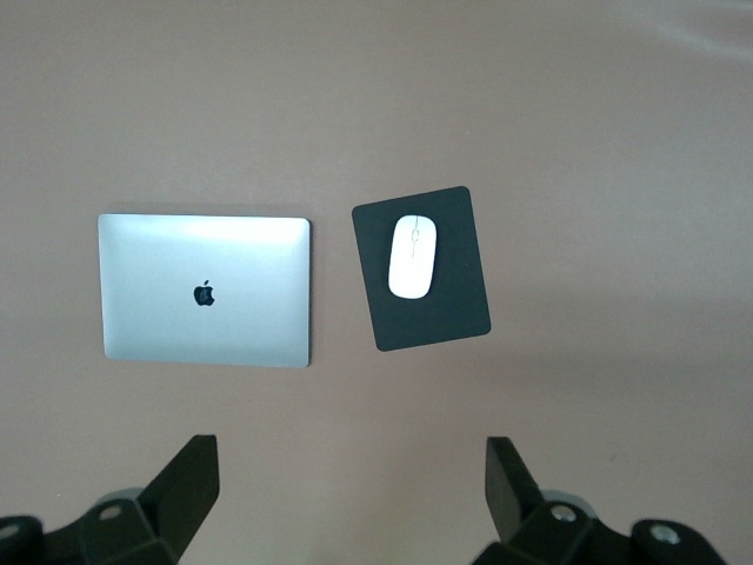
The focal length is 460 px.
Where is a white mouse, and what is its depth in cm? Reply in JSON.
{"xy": [414, 240], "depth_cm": 60.5}
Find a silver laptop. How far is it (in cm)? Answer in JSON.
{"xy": [202, 288], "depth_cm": 64.3}
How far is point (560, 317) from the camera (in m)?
0.64
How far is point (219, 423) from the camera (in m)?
0.67
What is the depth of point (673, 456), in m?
0.65
